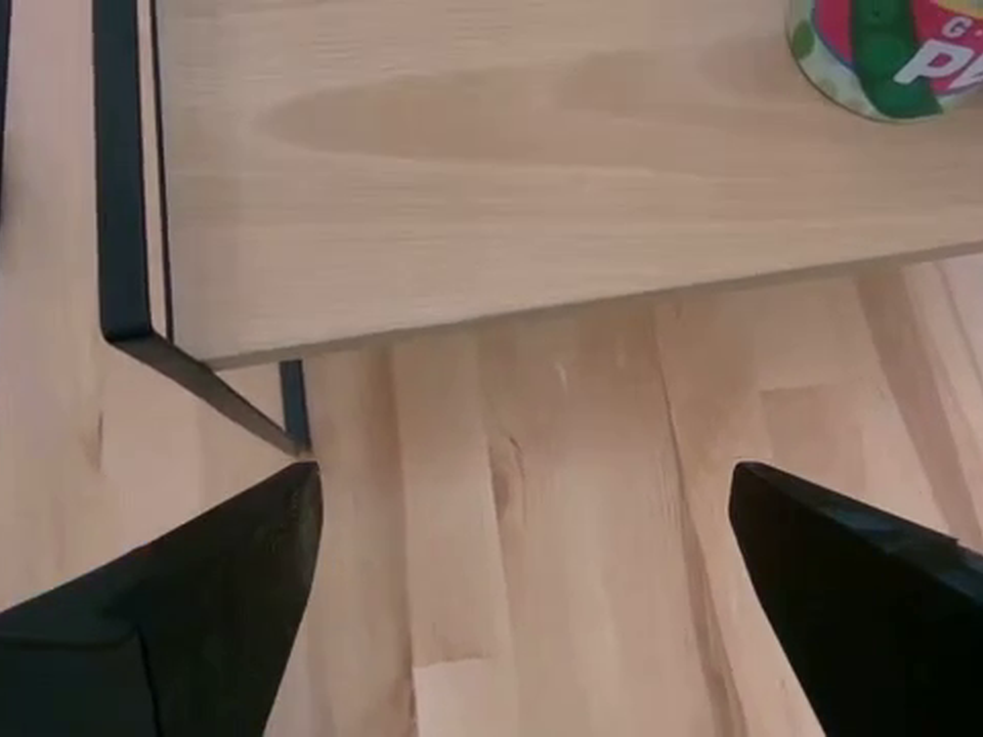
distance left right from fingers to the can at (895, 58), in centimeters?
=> 10.5 to the right
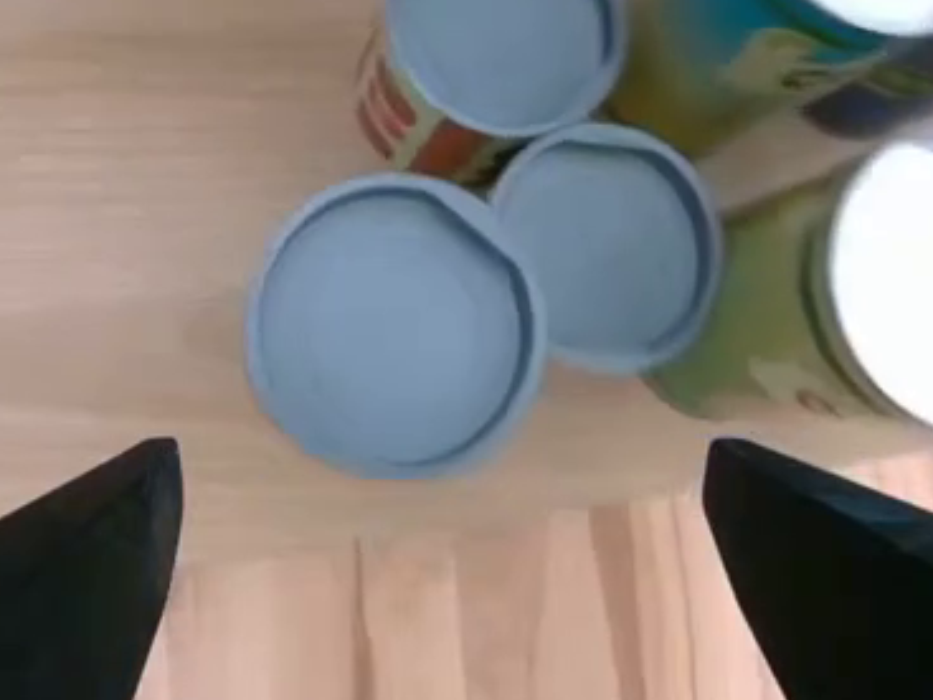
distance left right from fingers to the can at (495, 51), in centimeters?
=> 1.8 to the right
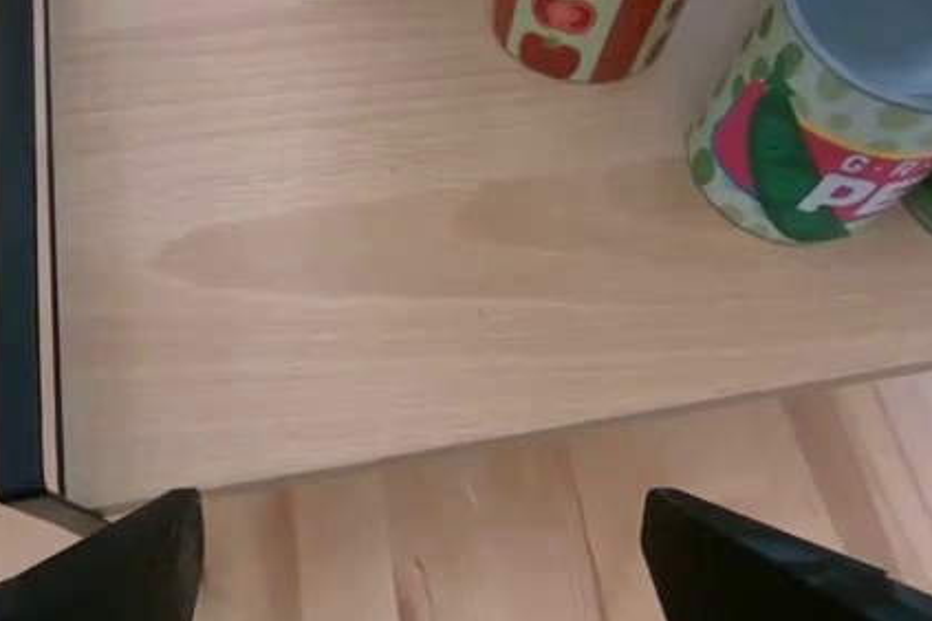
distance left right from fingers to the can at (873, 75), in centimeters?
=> 11.1 to the right
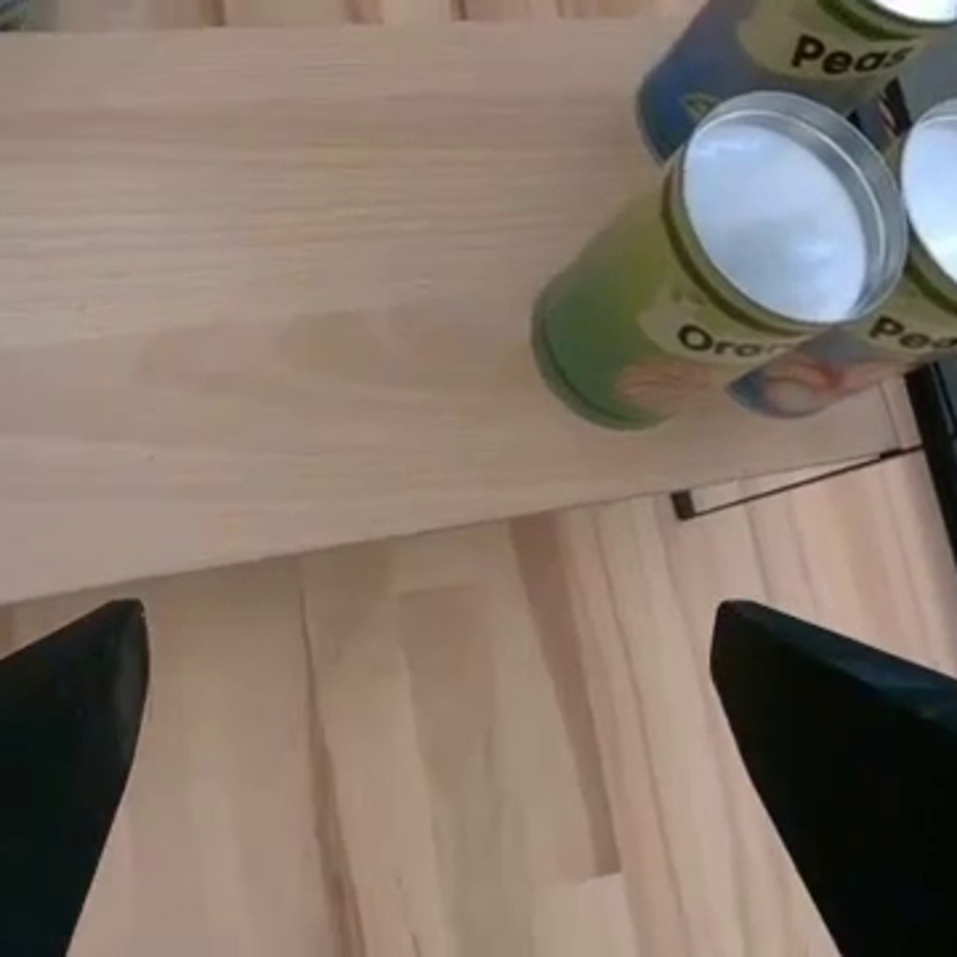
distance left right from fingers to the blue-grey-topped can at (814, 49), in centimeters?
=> 13.1 to the right
